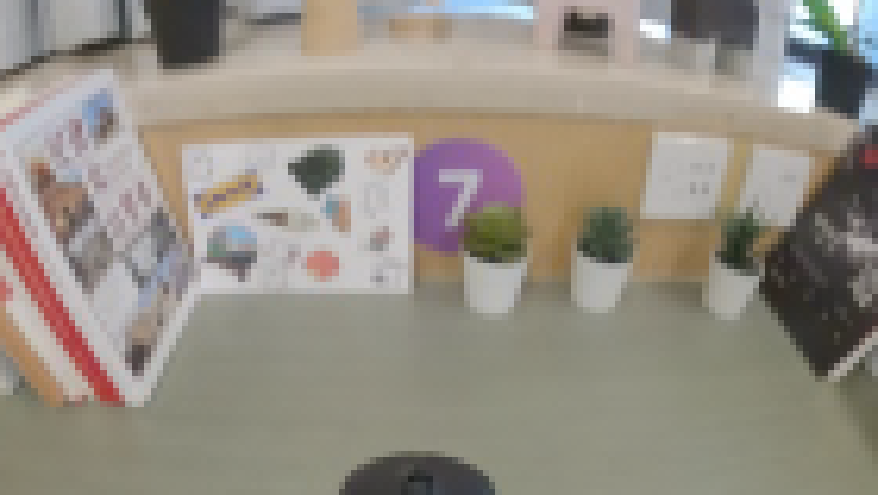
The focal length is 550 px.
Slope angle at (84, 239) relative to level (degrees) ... 79
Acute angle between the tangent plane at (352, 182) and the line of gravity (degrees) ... 10
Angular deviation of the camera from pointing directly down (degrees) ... 58
